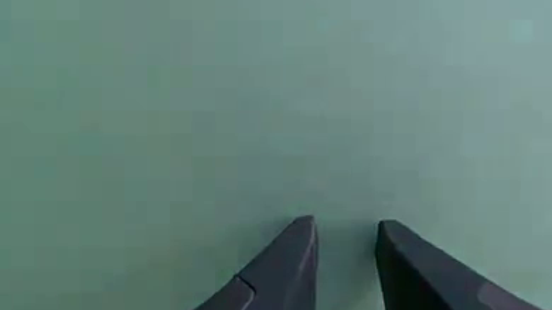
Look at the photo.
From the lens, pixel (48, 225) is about 0.114 meters away.
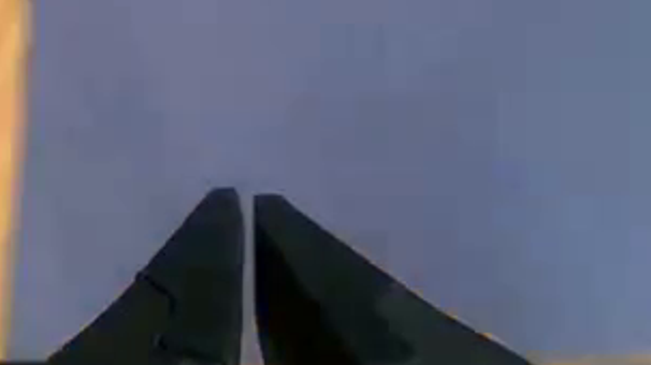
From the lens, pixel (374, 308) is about 0.072 meters away.
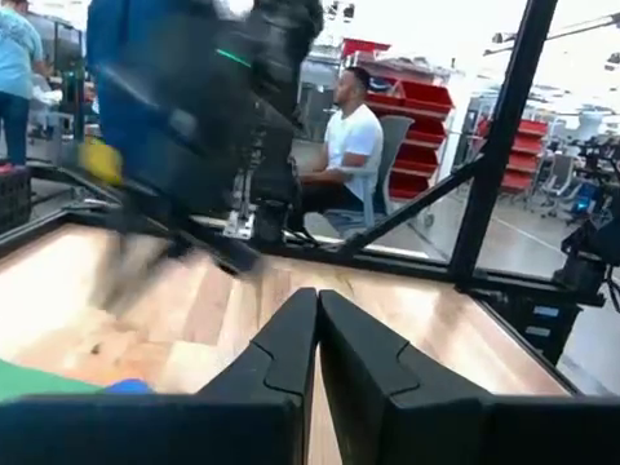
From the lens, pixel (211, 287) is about 0.573 meters away.
